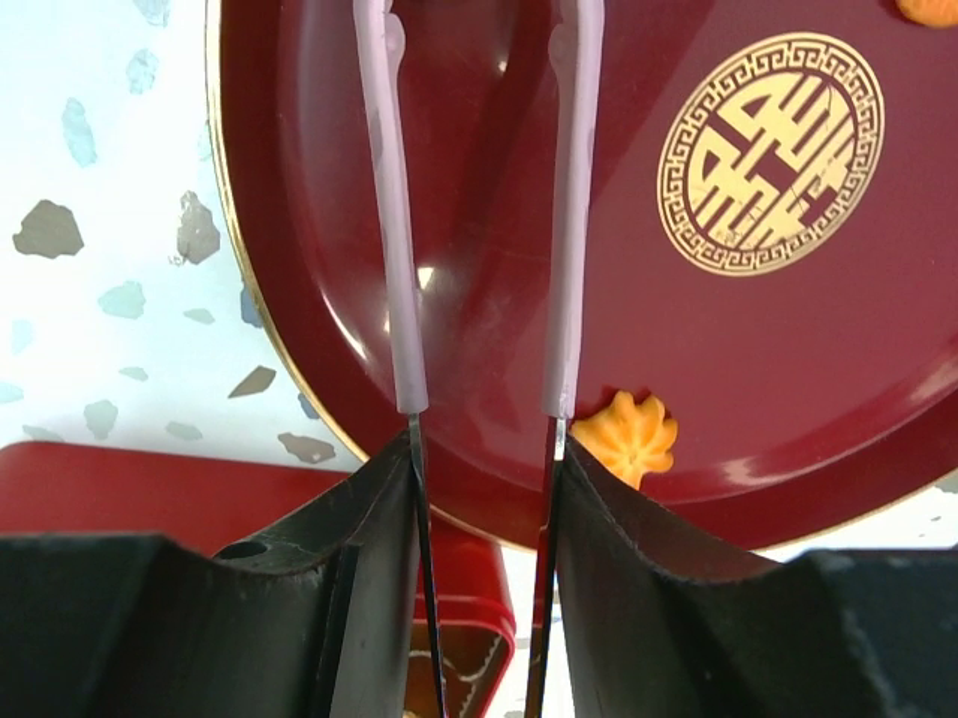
- Quick one: is the gripper right or left of the dark red plate seen at (773, 268) in the frame?
[A] left
[B] right
- A
- Right or left — which way should the gripper go to back away from the gold emblem?
[A] right
[B] left
- B
- If the goal is alignment with the flower-shaped cookie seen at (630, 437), is the correct sideways move for the gripper right or left?
[A] left
[B] right
- B
- To land on the gold emblem, should the dark red plate seen at (773, 268) move up or down on screen?
[A] up
[B] down
- A
- Assuming the dark red plate seen at (773, 268) stays put, should the flower-shaped cookie be carried down or up in the picture to reach it?
[A] up
[B] down
- A
